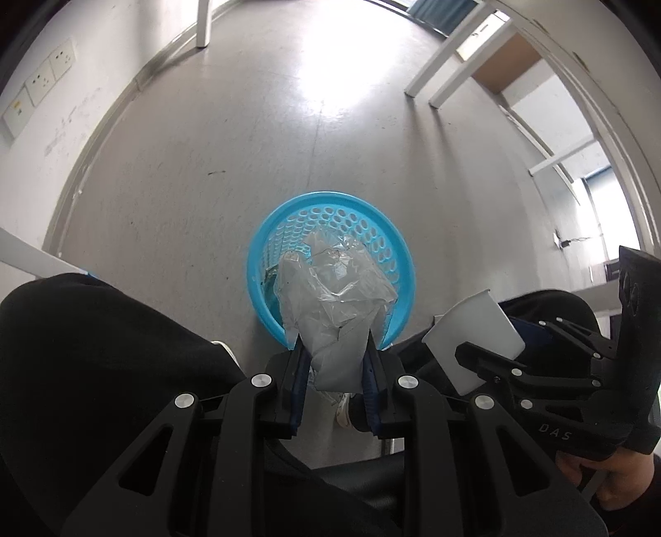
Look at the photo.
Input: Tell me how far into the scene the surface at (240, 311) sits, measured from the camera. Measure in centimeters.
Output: 54.2 cm.
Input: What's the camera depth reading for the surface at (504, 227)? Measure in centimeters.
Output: 97.8 cm.
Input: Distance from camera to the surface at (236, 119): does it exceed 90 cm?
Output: No.
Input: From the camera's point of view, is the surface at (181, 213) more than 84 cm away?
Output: No.
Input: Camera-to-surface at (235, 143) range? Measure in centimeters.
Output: 62.4 cm.
